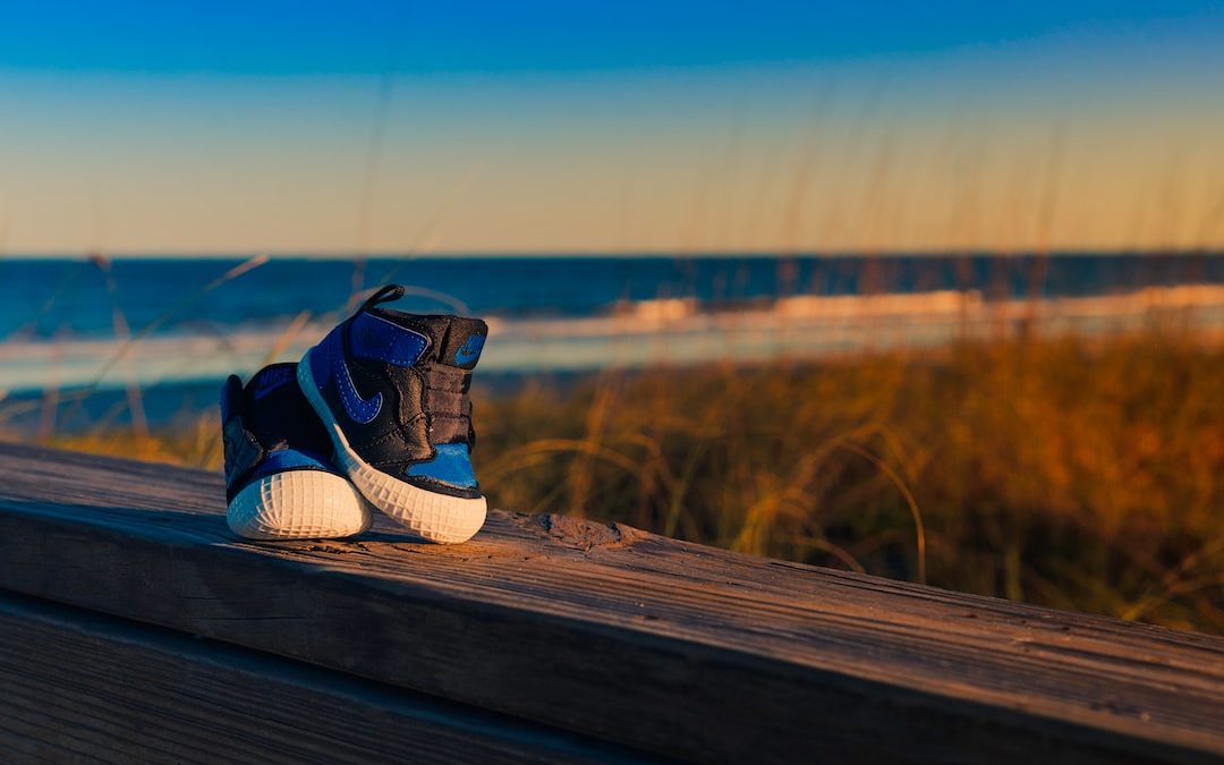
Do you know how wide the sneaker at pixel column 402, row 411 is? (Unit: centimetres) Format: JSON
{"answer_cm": 5.8}
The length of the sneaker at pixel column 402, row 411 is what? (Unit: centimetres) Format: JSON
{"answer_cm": 10.4}
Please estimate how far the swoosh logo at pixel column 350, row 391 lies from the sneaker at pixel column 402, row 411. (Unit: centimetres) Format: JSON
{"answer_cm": 2.4}
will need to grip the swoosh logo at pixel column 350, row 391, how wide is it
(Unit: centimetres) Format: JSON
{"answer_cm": 1.7}
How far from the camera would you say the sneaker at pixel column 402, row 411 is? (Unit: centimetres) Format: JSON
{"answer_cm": 66.3}
